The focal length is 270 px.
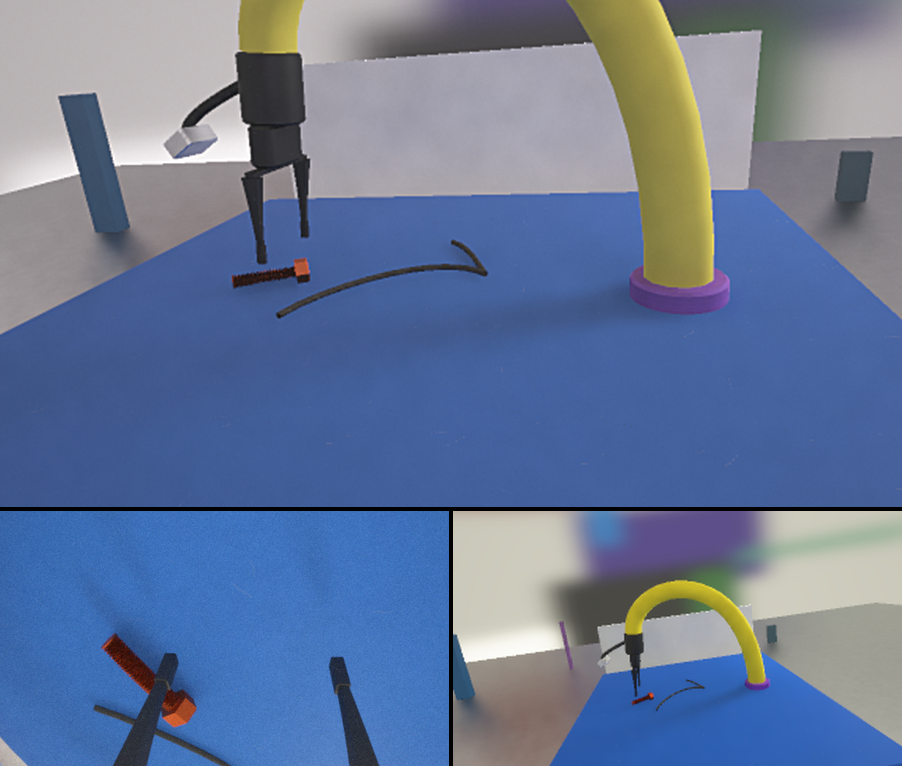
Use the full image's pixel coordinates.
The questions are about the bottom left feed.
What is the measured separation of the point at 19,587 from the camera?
0.18 meters

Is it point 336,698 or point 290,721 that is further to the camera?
point 290,721

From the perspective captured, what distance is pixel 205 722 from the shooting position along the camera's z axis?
23.3 cm

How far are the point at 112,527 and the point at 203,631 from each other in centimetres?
8.8

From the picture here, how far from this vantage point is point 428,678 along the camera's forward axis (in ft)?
0.57

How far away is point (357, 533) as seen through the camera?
12.4cm

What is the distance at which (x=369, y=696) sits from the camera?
0.19m

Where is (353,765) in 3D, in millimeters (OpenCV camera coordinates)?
(57, 59, 102)

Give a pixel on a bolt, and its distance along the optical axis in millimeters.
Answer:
[145,678], 185 millimeters

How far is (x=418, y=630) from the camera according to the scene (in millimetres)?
150

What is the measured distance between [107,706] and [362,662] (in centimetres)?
23.4

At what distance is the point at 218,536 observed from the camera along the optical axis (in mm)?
138

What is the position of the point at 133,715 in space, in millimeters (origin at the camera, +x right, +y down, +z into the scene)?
(-91, 75, 246)

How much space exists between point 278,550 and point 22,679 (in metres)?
0.31

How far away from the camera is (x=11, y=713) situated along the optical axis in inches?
12.77

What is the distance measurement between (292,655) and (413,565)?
100 millimetres
